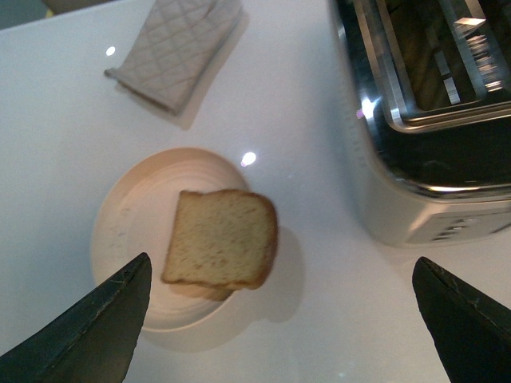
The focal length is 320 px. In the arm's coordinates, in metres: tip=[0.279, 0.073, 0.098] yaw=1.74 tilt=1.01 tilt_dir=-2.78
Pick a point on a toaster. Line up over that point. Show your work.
Toaster: at (425, 132)
Spot straight below the gripper: (333, 326)
Gap right in the image ≈ 0.072 m
Gap up in the image ≈ 0.090 m
Image right, in the arm's axes = (cos(yaw), sin(yaw)) = (cos(1.74), sin(1.74)) = (-0.168, 0.986)
Image up, in the arm's axes = (-sin(yaw), cos(yaw)) = (-0.986, -0.168)
Move = gap right * image right + gap up * image up = 0.072 * (-0.168, 0.986) + 0.090 * (-0.986, -0.168) = (-0.101, 0.056) m
Target = tip + move = (0.279, 0.073) + (-0.101, 0.056) = (0.178, 0.129) m
Length of the move = sqrt((-0.101)^2 + 0.056^2) = 0.115 m
Lined up before the move (within 0.02 m)? 0.115 >= 0.02, so no
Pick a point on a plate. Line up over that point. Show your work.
Plate: at (133, 225)
Spot straight below the gripper: (333, 326)
Gap right in the image ≈ -0.249 m
Gap up in the image ≈ 0.124 m
Image right, in the arm's axes = (cos(yaw), sin(yaw)) = (cos(1.74), sin(1.74)) = (-0.168, 0.986)
Image up, in the arm's axes = (-sin(yaw), cos(yaw)) = (-0.986, -0.168)
Move = gap right * image right + gap up * image up = -0.249 * (-0.168, 0.986) + 0.124 * (-0.986, -0.168) = (-0.080, -0.266) m
Target = tip + move = (0.279, 0.073) + (-0.080, -0.266) = (0.199, -0.193) m
Length of the move = sqrt((-0.080)^2 + (-0.266)^2) = 0.278 m
Lined up before the move (within 0.02 m)? 0.278 >= 0.02, so no
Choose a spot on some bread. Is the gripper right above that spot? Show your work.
Bread: at (222, 247)
Spot straight below the gripper: (333, 326)
Gap right in the image ≈ -0.107 m
Gap up in the image ≈ 0.075 m
Image right, in the arm's axes = (cos(yaw), sin(yaw)) = (cos(1.74), sin(1.74)) = (-0.168, 0.986)
Image up, in the arm's axes = (-sin(yaw), cos(yaw)) = (-0.986, -0.168)
Move = gap right * image right + gap up * image up = -0.107 * (-0.168, 0.986) + 0.075 * (-0.986, -0.168) = (-0.056, -0.118) m
Target = tip + move = (0.279, 0.073) + (-0.056, -0.118) = (0.223, -0.045) m
Length of the move = sqrt((-0.056)^2 + (-0.118)^2) = 0.131 m
Lined up (within 0.02 m)? 0.131 >= 0.02, so no
